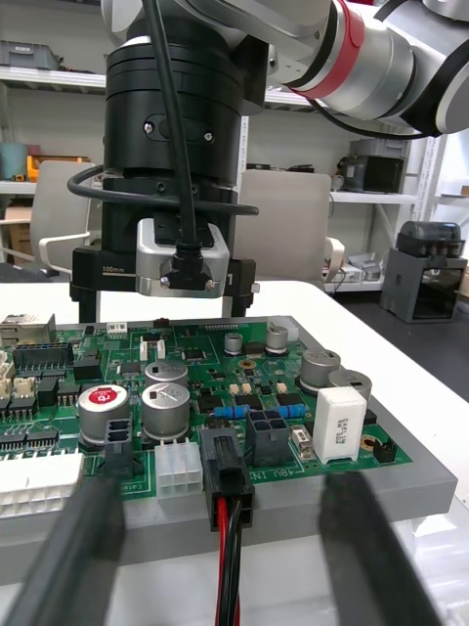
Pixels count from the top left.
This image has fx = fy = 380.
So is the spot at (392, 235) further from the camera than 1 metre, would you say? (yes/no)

yes

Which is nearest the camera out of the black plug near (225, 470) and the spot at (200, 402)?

the black plug near (225, 470)

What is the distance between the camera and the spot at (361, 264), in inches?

124.7 inches

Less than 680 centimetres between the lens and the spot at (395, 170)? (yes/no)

yes

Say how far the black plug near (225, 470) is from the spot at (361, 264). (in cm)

326.7 centimetres

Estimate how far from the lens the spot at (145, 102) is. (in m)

0.204 metres

